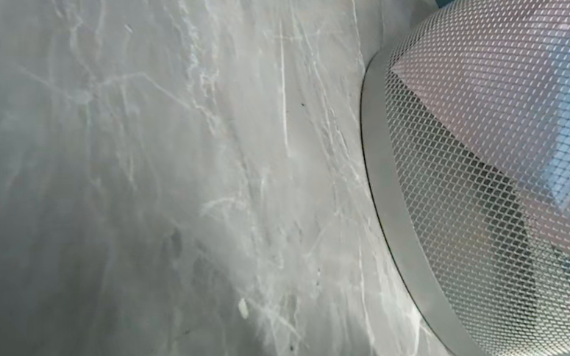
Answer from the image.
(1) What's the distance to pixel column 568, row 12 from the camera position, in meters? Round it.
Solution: 0.19 m.
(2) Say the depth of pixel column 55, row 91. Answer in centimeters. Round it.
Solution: 15 cm.
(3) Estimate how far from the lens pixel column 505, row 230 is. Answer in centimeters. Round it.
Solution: 22 cm.
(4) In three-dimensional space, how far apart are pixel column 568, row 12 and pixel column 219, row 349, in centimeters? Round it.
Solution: 19 cm.
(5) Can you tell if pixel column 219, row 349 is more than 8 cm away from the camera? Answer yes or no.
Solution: Yes.
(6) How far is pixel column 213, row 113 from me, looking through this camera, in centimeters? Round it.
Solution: 19 cm.
